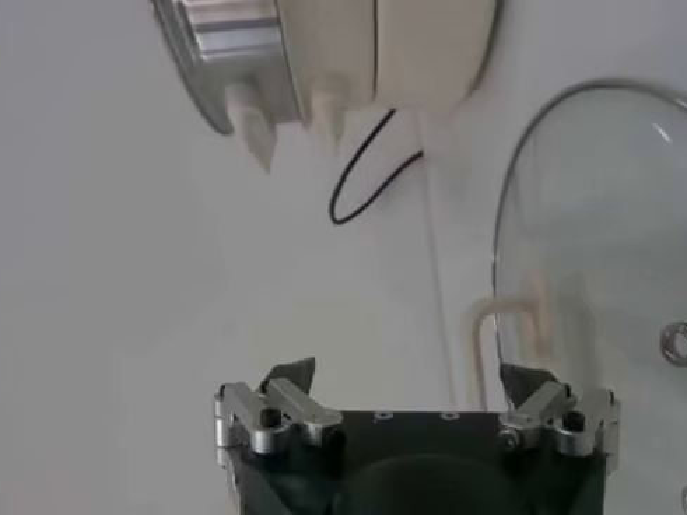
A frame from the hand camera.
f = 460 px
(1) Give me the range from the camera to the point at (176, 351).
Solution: 61.4 cm
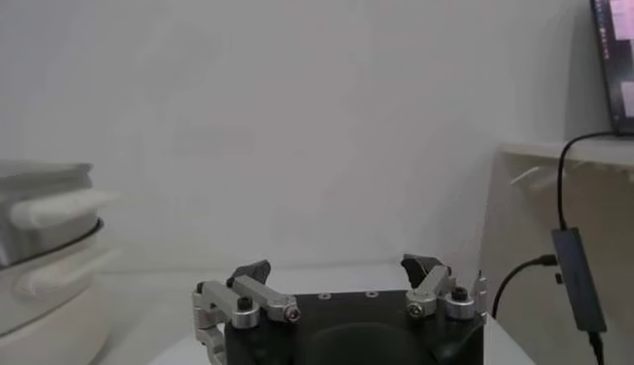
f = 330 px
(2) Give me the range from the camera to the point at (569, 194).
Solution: 49.3 cm
